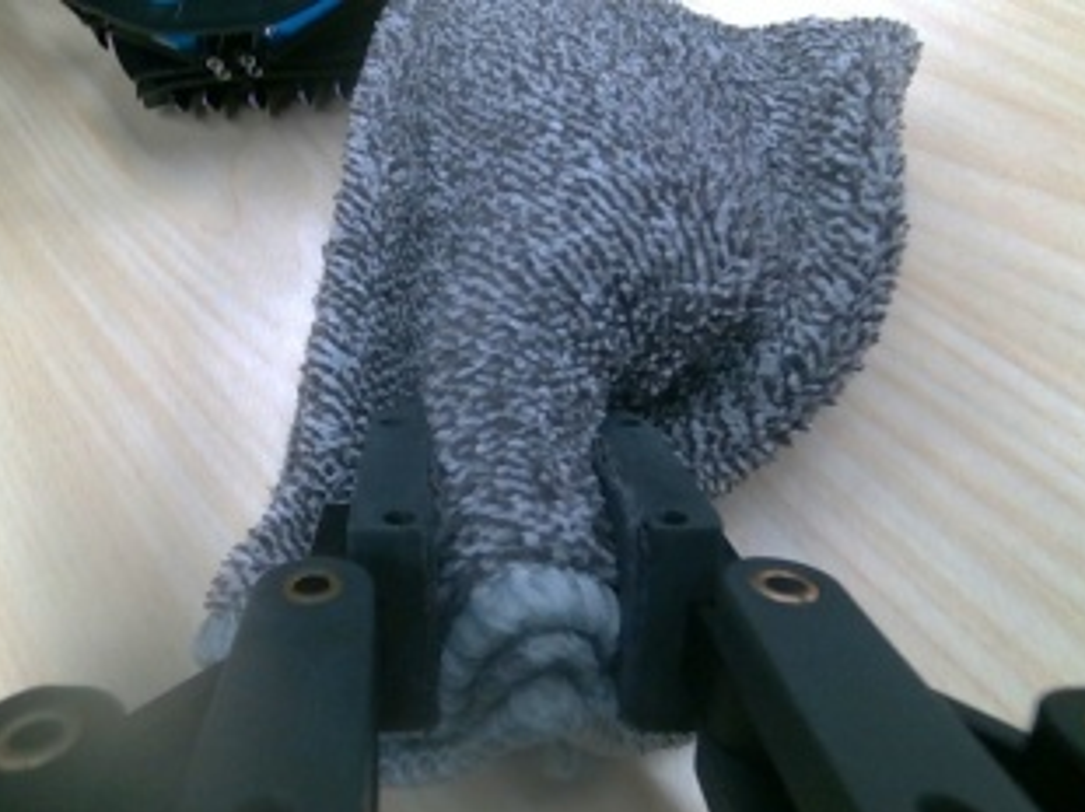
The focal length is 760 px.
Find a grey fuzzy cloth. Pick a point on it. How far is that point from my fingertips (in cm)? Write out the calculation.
Where the fingertips would meet: pixel (500, 463), depth: about 11.2 cm
Grey fuzzy cloth: pixel (610, 264), depth: about 8.7 cm
Ahead = object depth - fingertip depth = 8.7 - 11.2 = -2.5 cm
Right of the fingertips: about 1.1 cm
Down from the fingertips: about -2.4 cm
Total distance = sqrt(ahead^2 + right^2 + down^2) = sqrt((-2.5)^2 + 1.1^2 + (-2.4)^2) = 3.6 cm
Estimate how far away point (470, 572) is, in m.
0.07
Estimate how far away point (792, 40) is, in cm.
11.2
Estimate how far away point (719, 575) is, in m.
0.07
